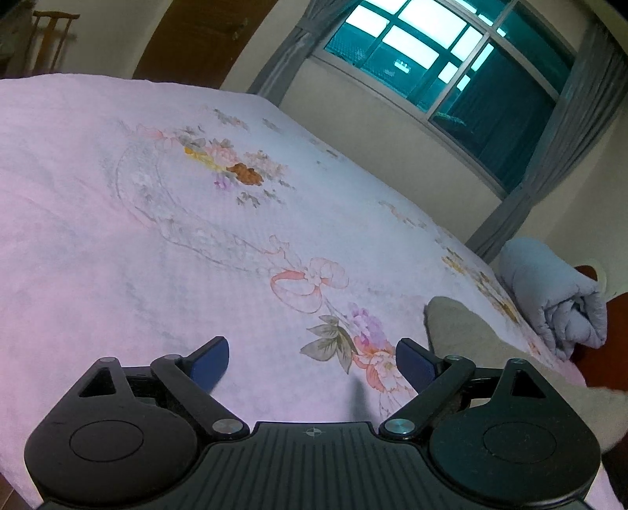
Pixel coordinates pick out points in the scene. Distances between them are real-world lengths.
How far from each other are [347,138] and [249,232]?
1601 millimetres

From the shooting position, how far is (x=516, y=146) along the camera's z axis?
4.972 ft

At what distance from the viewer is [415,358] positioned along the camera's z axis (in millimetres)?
126

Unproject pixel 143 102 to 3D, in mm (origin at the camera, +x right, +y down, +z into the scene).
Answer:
(-307, -307, 391)

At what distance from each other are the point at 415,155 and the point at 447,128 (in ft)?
1.047

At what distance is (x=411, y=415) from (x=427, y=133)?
1.879 m

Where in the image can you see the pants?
[459,325]

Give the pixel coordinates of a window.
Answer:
[451,59]

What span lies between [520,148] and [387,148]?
38.19 inches

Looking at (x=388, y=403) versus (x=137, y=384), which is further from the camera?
(x=388, y=403)

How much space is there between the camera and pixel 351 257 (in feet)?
1.188

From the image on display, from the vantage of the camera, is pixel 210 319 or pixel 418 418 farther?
pixel 210 319

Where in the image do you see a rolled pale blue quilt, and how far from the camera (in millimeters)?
(557, 297), 814 millimeters

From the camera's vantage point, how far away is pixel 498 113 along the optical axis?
1461 millimetres

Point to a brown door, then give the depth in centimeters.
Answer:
(196, 35), 140.5 centimeters

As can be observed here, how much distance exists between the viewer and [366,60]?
149.2cm

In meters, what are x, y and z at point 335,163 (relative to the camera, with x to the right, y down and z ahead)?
(0.062, -0.355, 0.893)

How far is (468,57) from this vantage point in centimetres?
134.4

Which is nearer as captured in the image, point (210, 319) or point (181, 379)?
point (181, 379)

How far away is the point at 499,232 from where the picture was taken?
1.643 meters

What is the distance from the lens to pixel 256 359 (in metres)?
0.159
